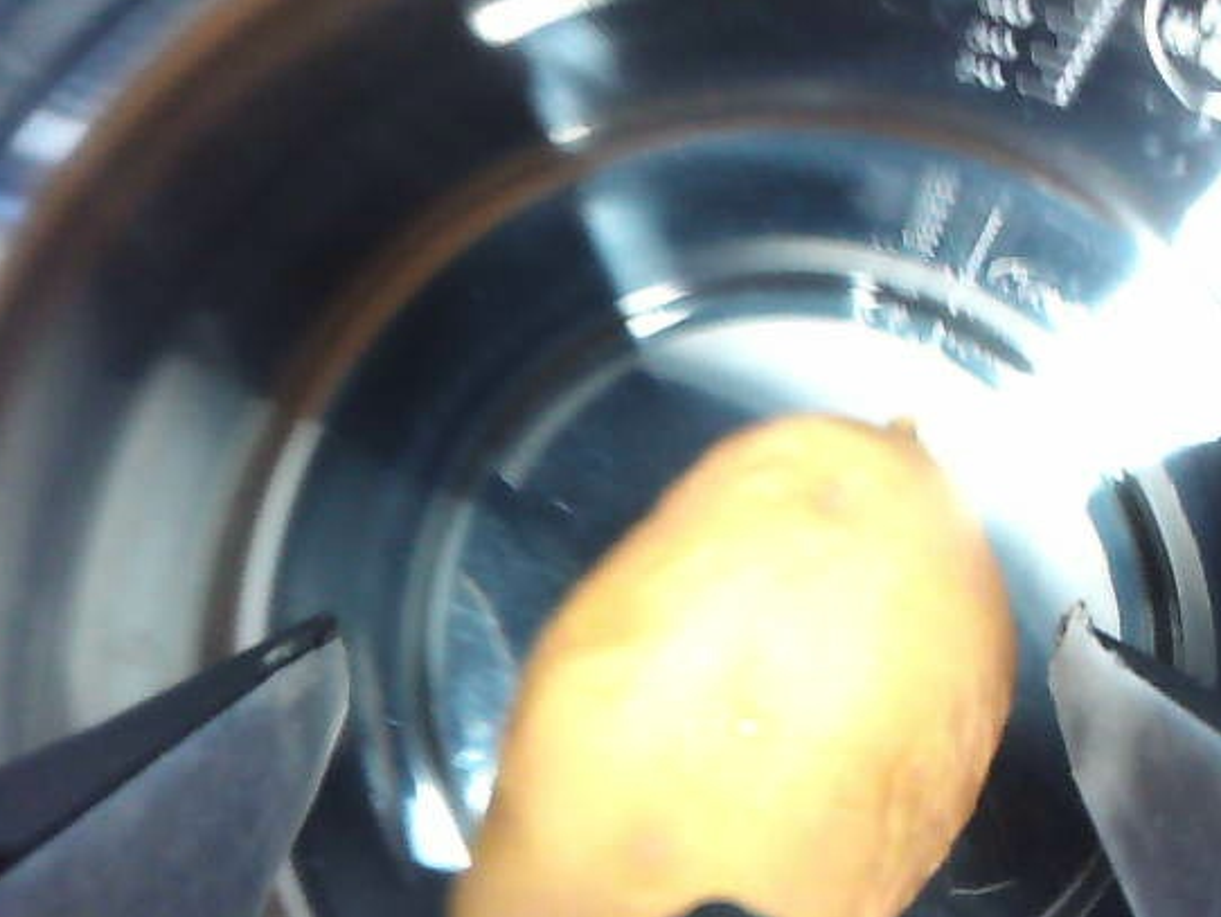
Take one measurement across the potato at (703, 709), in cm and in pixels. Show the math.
Physical size ≈ 5.7 cm
Opposite edges: (532, 653), (977, 800)
Apparent size = sqrt((977 - 532)^2 + (800 - 653)^2) = 469 px
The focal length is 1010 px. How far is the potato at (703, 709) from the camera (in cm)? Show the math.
Depth = focal length * physical size / apparent size = 1010 * 5.7 / 469 = 12.3 cm
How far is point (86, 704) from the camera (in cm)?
13.8
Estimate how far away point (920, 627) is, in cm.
11.9
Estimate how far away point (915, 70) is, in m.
0.149
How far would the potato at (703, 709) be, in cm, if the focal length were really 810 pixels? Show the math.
Depth = focal length * physical size / apparent size = 810 * 5.7 / 469 = 9.8 cm
